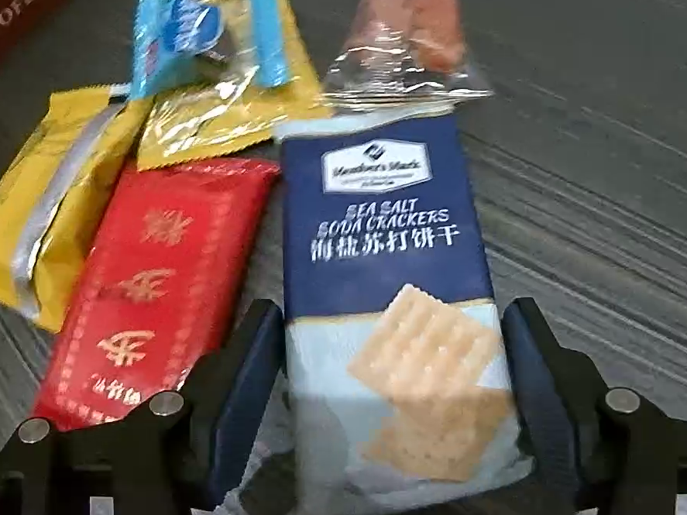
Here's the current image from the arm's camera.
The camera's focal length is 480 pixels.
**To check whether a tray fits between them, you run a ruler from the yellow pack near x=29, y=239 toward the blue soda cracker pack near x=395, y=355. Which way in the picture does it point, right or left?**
right

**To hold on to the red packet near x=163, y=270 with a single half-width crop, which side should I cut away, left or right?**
right

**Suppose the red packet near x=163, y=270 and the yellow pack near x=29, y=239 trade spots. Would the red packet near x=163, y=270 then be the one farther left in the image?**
yes

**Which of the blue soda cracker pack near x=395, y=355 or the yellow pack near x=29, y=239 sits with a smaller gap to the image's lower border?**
the blue soda cracker pack

